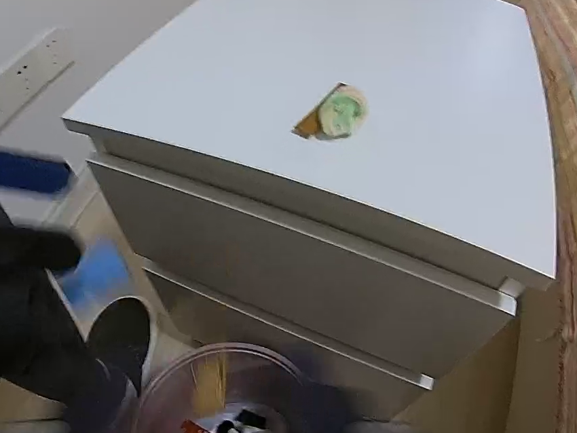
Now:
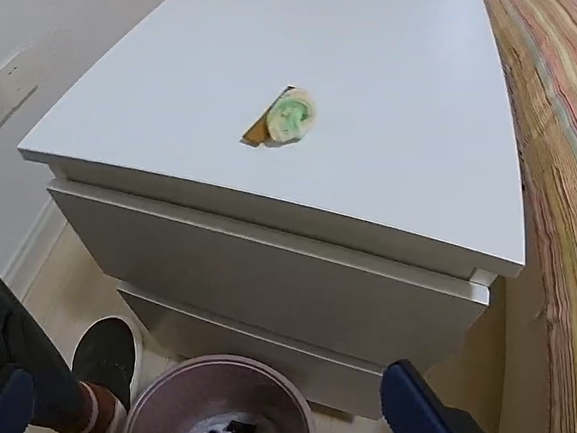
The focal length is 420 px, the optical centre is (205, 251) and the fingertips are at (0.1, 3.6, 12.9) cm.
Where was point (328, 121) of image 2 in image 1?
[377, 120]
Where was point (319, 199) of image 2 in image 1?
[362, 194]
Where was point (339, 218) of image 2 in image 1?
[379, 215]
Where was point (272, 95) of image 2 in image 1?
[324, 90]
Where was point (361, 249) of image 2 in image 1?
[396, 248]
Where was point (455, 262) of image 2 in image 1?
[486, 270]
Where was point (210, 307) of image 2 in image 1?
[235, 294]
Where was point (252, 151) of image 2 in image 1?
[303, 142]
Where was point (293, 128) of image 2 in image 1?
[345, 124]
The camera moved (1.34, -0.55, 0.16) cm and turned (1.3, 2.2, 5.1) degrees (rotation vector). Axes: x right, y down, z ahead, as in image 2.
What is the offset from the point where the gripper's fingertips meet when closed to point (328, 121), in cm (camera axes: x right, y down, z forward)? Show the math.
Same point in image 1: (377, 120)
Lens distortion: too large to triangulate
Depth: about 24.5 cm
Right of the camera: about 7.7 cm
Down from the camera: about -8.1 cm
From the fingertips = (right, down, depth) - fingertips = (7.7, -8.1, 24.5) - (0.1, 3.6, 12.9) = (7.6, -11.7, 11.6) cm
Between the fingers? no
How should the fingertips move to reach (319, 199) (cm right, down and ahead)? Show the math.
Same point in image 1: (362, 194)
Lens distortion: too large to triangulate
Depth: about 21.2 cm
Right of the camera: about 5.9 cm
Down from the camera: about -2.7 cm
From the fingertips = (right, down, depth) - fingertips = (5.9, -2.7, 21.2) - (0.1, 3.6, 12.9) = (5.8, -6.3, 8.3) cm
Between the fingers? no
